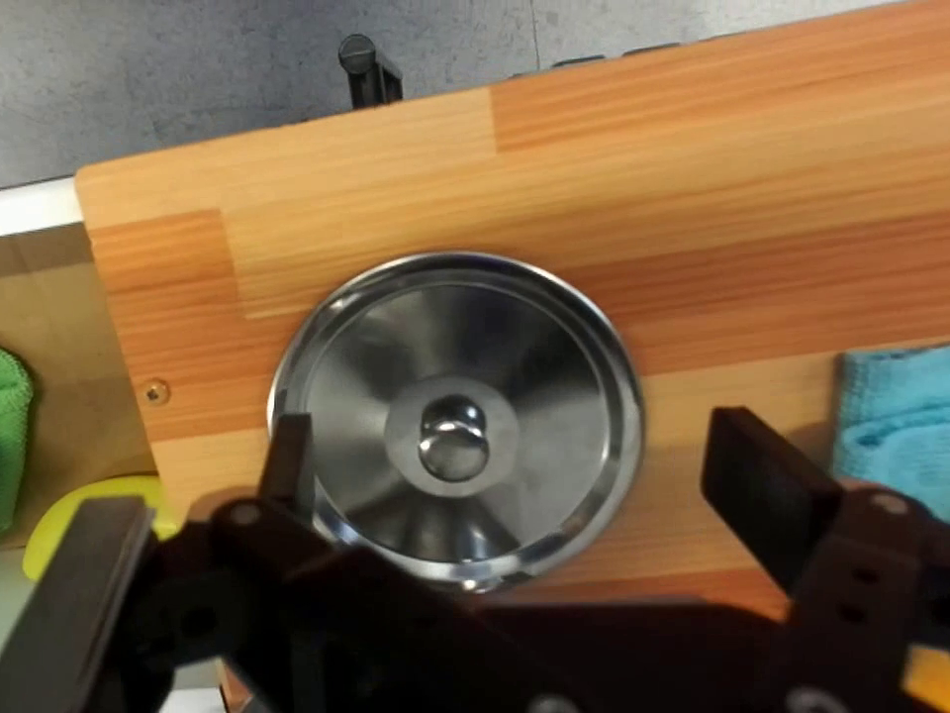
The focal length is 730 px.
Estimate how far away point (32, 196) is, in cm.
20.1
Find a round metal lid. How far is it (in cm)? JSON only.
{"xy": [457, 374], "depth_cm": 19.1}
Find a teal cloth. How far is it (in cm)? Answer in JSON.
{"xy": [928, 439], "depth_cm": 16.9}
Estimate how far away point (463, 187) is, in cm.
17.7
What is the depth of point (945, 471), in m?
0.171
